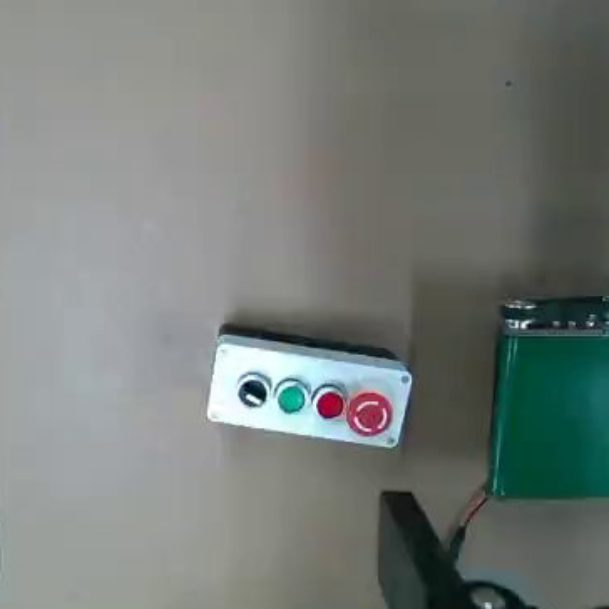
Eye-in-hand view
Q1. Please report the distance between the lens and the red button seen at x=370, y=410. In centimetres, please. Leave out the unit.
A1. 54.2

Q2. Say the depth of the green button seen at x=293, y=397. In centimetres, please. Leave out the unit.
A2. 55.2

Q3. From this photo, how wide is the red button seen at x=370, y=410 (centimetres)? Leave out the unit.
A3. 3.7

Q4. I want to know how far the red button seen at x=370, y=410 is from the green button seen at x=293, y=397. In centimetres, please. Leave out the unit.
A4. 6.5

